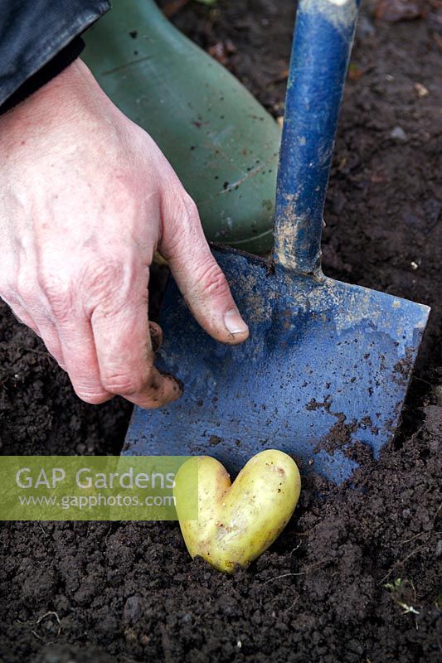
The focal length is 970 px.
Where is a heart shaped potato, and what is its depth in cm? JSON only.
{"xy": [236, 507], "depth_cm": 50.8}
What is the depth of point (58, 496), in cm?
56.7
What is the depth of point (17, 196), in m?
0.49
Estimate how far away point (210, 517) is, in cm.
51.5
